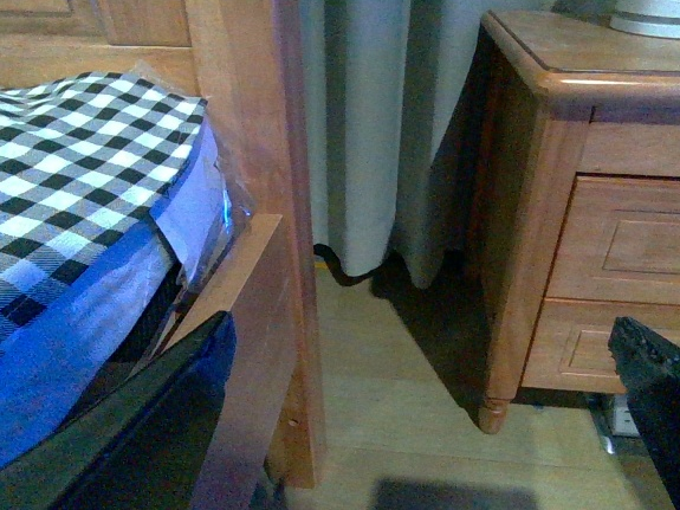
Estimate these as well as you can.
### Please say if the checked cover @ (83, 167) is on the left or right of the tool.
Left.

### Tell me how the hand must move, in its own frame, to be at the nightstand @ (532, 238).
Right 14.2 centimetres; down 16.5 centimetres; forward 31.7 centimetres.

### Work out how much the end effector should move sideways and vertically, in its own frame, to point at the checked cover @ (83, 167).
Left 16.1 centimetres; down 2.2 centimetres.

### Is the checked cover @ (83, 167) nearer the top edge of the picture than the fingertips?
Yes.

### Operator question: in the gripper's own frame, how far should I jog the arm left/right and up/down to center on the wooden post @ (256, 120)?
Left 9.5 centimetres; down 2.8 centimetres.

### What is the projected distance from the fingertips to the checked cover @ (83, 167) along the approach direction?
15.0 centimetres.

